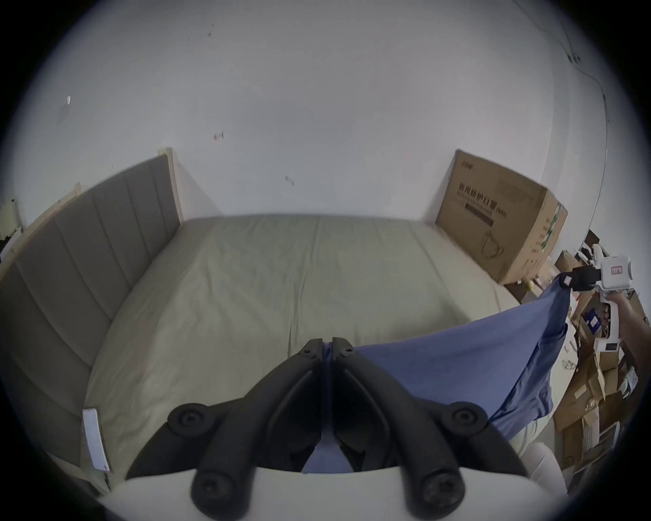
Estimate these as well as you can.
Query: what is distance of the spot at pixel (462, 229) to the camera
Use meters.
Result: 0.886 meters
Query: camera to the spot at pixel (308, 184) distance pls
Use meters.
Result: 0.876 meters
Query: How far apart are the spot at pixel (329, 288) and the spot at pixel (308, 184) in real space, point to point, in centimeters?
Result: 56.3 centimeters
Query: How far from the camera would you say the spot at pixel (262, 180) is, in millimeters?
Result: 824 millimeters
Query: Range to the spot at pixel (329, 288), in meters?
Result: 0.546 meters
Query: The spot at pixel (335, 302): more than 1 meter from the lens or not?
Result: No
